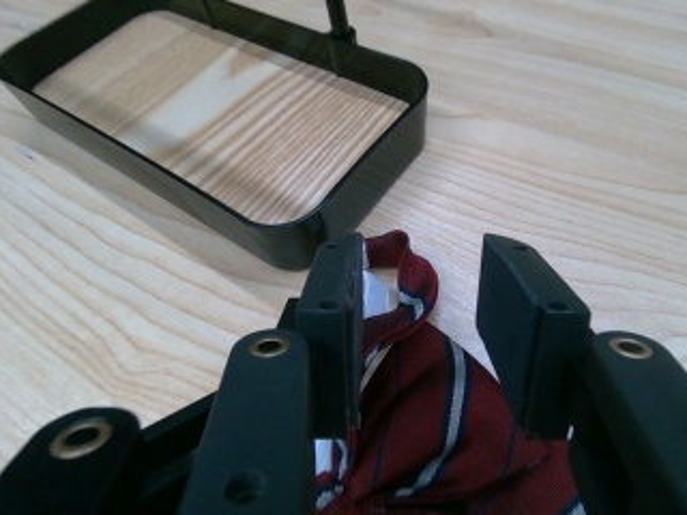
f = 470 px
1. camera distance: the surface at 454,344 less than the crumpled dark-red striped necktie at 434,430?
no
2. Checking: how far is the surface at 340,54 from the crumpled dark-red striped necktie at 434,430?
Close to 16.8 centimetres.
3. I'm wondering how far the surface at 351,492 is from the surface at 499,475.
Estimated: 4.0 centimetres.
4. The surface at 351,492 — depth?
12.2 centimetres or so.
5. The surface at 445,370 is how far from the camera?
13.9 centimetres or so.
6. How far is the surface at 445,370 from the surface at 110,59?
I get 24.5 centimetres.
